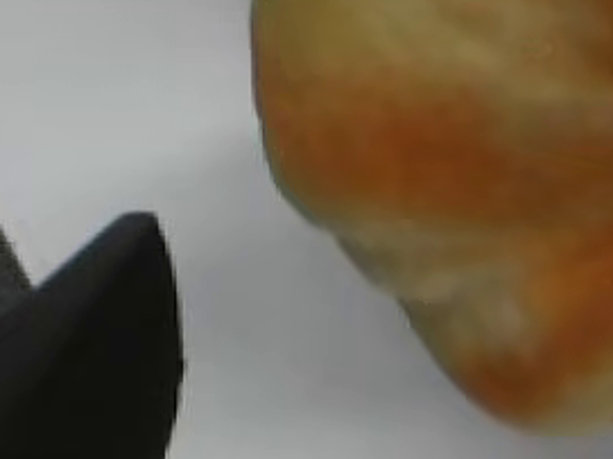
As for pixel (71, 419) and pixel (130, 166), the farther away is pixel (130, 166).
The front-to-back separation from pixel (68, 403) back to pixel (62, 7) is 8.5 centimetres.
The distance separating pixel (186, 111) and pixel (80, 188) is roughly 2.5 centimetres.
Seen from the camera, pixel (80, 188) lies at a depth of 19.7 centimetres.
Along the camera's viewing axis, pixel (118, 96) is 18.7 centimetres out.
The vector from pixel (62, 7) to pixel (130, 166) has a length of 2.8 centimetres.
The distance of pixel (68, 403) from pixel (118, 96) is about 9.6 centimetres.
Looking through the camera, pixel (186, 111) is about 18.4 centimetres away.
